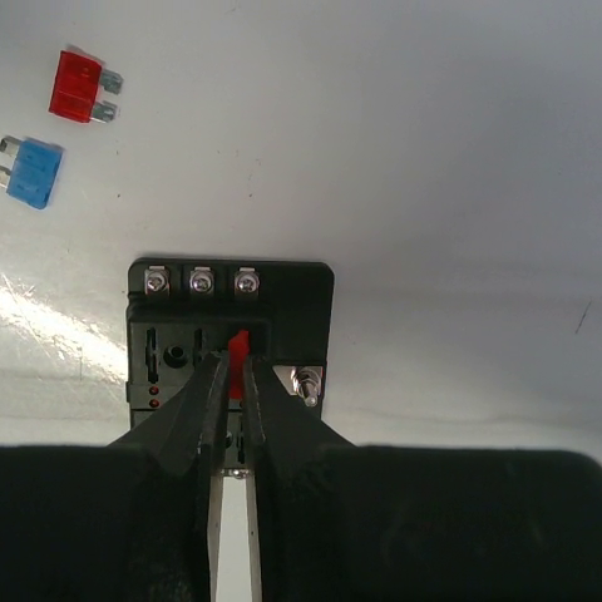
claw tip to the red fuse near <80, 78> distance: 98 millimeters
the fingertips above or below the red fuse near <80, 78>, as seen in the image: below
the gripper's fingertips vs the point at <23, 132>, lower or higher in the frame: lower
